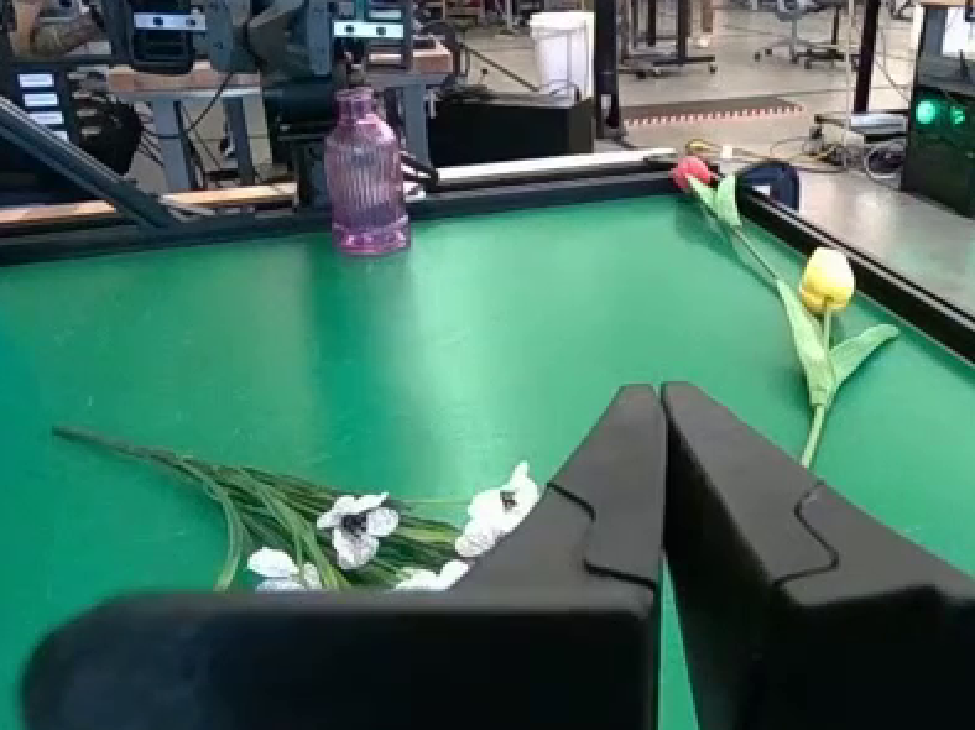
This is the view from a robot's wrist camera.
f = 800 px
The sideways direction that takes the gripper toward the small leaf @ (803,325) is right.
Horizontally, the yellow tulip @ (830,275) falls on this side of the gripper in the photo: right
